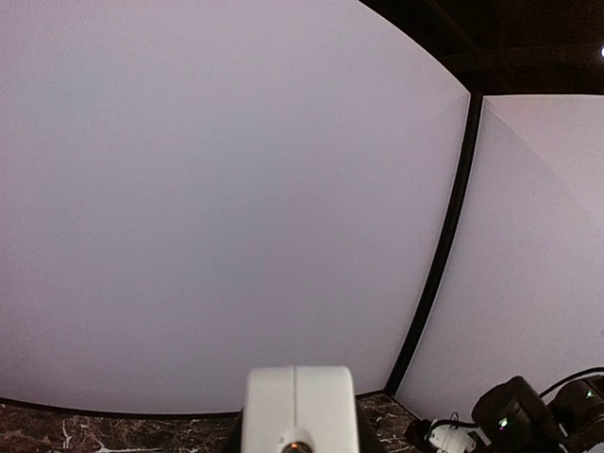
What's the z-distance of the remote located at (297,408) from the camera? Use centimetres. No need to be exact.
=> Roughly 6 cm
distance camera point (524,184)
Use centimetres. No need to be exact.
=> Roughly 68 cm
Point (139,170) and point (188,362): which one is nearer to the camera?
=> Point (139,170)
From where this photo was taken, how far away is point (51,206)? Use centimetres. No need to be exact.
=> Roughly 40 cm
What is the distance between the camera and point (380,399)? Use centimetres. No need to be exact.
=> Roughly 81 cm
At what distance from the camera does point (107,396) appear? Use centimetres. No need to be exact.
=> Roughly 49 cm
